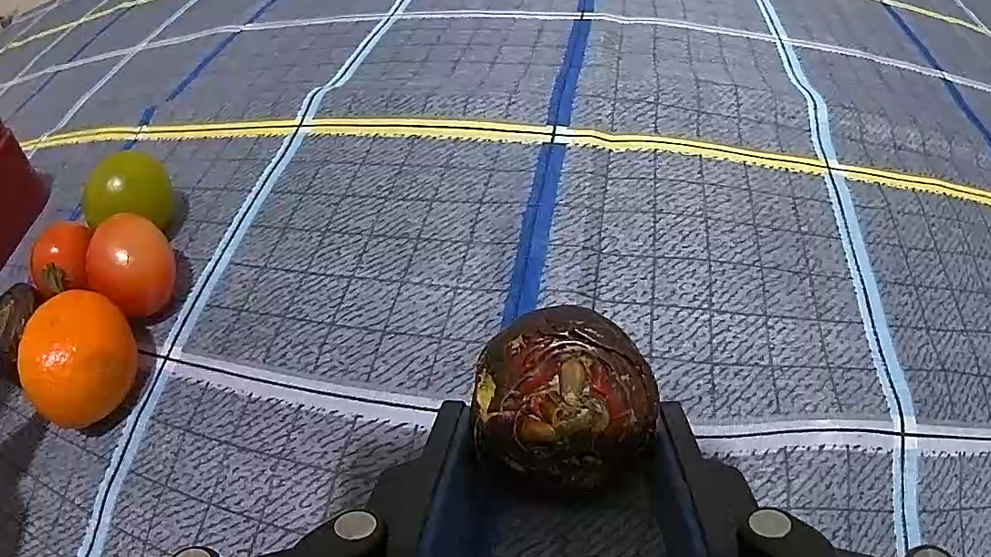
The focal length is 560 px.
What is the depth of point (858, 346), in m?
0.141
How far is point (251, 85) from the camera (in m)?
0.234
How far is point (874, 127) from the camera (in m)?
0.210
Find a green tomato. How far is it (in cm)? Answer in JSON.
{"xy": [130, 180], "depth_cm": 14.7}
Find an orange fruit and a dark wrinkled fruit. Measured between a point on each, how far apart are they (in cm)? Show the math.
Orange fruit: at (78, 349), depth ≈ 10.8 cm
Dark wrinkled fruit: at (565, 395), depth ≈ 10.0 cm
Difference in the image plane ≈ 12.9 cm
Depth difference = 10.8 - 10.0 = 0.8 cm
Total distance = sqrt(difference in the image plane^2 + depth difference^2) = sqrt(12.9^2 + 0.8^2) = 12.9 cm
